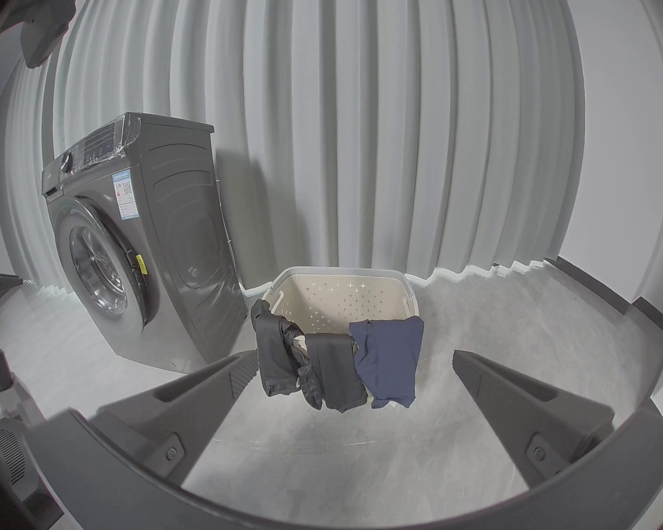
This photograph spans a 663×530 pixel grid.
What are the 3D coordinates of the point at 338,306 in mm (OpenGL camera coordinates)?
(23, -137, -687)

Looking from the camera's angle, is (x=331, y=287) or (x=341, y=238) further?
(x=341, y=238)

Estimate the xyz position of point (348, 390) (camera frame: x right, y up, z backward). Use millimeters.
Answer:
(34, -286, -437)

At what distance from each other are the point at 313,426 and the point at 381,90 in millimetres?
1283

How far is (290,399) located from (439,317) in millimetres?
703

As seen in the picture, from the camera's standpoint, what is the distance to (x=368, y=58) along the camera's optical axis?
611 mm

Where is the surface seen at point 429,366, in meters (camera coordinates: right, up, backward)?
(0.345, -0.372, -0.665)

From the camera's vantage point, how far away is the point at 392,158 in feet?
2.758

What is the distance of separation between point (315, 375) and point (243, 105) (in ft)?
3.474

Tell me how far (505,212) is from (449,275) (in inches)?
19.96

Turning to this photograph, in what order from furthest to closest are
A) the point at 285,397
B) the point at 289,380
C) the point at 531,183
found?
the point at 531,183, the point at 285,397, the point at 289,380

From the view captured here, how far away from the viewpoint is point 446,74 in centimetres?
60.9

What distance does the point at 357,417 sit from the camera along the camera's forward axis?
0.542m

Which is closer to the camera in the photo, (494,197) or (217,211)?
(217,211)

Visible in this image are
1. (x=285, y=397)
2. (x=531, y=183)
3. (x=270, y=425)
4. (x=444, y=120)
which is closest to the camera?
(x=270, y=425)

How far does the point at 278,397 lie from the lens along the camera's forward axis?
615 millimetres

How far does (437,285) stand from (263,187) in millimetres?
1037

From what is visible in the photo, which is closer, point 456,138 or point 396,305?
point 396,305

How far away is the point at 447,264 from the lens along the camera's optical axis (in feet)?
3.749

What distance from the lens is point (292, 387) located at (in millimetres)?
454

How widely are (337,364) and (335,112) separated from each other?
92.8cm

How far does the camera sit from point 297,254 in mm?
1094

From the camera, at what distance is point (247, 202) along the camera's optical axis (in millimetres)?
940
